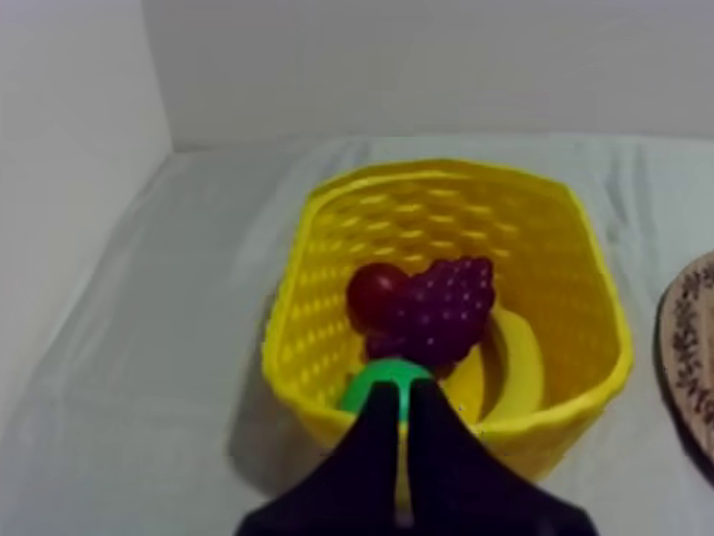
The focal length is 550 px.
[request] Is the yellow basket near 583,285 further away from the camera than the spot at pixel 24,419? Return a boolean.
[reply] False
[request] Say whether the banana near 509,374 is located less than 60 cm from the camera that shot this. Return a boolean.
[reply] True
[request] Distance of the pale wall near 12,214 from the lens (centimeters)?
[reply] About 42.5 cm
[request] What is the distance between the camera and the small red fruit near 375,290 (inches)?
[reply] About 15.9 in
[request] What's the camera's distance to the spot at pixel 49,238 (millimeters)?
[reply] About 483 mm
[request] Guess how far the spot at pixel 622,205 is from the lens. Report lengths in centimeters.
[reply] About 53.9 cm
